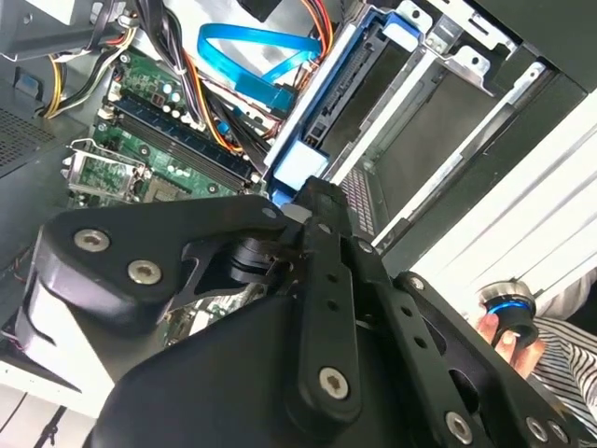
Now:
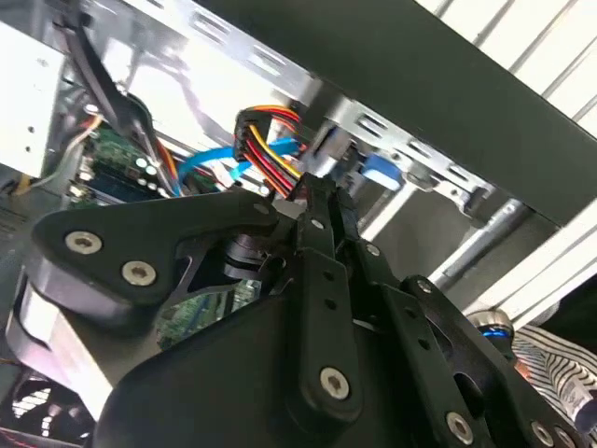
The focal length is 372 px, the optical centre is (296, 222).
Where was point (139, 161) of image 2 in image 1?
[165, 87]
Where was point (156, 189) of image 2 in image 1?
[179, 116]
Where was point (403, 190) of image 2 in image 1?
[422, 61]
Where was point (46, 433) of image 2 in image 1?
hidden
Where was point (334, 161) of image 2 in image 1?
[354, 27]
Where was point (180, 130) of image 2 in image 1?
hidden
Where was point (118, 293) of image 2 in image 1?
on the gripper
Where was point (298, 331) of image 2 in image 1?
on the gripper
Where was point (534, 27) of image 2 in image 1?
out of view
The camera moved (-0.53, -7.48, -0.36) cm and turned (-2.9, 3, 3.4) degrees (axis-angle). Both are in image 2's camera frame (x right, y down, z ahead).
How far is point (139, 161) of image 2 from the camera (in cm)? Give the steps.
Match in image 1: (165, 87)
Lens distortion: small
Without the rotation = (165, 87) rotated by (2.9, -3, -3.4) degrees = (131, 71)
Shift in y = 71 - 161 = -90 px
Pixels from centre = 71 - 222 = -151 px
Depth = (focal length * move down - pixels from centre * move ahead) / shift = (372 * (-7.48) - (-151) * (-0.36)) / (-90) = (-2782.56 - 54.36) / (-90) = -2836.92 / (-90) = 31.5 cm
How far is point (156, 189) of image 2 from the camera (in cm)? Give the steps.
Match in image 1: (179, 116)
Lens distortion: small
Without the rotation = (179, 116) rotated by (2.9, -3, -3.4) degrees = (148, 101)
Shift in y = 101 - 189 = -88 px
Pixels from centre = 101 - 222 = -121 px
Depth = (focal length * move down - pixels from centre * move ahead) / shift = (372 * (-7.48) - (-121) * (-0.36)) / (-88) = (-2782.56 - 43.56) / (-88) = -2826.12 / (-88) = 32.1 cm
